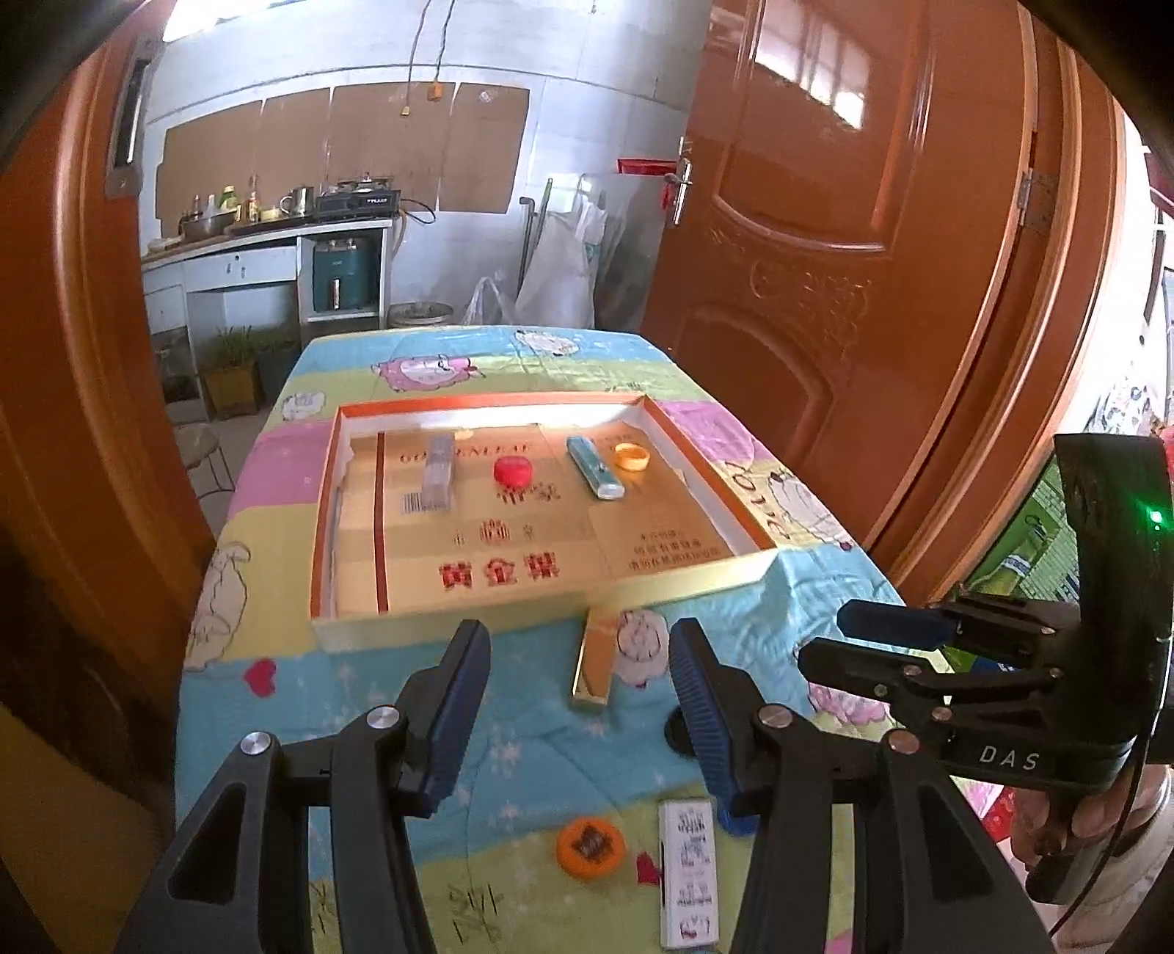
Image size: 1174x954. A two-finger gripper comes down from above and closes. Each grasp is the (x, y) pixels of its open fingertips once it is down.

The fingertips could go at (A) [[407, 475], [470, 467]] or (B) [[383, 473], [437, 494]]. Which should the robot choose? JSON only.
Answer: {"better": "A", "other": "finger_hits_object"}

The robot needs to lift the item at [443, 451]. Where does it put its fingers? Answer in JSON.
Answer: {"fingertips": [[413, 470], [465, 472]]}

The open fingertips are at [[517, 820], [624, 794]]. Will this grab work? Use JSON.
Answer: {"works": false, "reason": "slips"}

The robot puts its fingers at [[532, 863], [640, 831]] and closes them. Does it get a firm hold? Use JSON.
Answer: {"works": true}

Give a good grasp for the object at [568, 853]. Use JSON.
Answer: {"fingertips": [[559, 805], [618, 891]]}

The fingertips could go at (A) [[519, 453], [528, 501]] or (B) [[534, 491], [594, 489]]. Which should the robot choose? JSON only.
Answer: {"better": "A", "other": "misses"}

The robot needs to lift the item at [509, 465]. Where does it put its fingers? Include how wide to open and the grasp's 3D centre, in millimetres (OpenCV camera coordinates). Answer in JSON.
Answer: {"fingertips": [[505, 453], [523, 500]], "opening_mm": 64, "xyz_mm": [-54, -30, 349]}

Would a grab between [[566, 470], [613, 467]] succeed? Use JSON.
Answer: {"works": true}

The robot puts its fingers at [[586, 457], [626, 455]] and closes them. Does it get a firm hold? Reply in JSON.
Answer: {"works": false, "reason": "finger_hits_object"}

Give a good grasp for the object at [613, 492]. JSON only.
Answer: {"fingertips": [[564, 495], [638, 483]]}

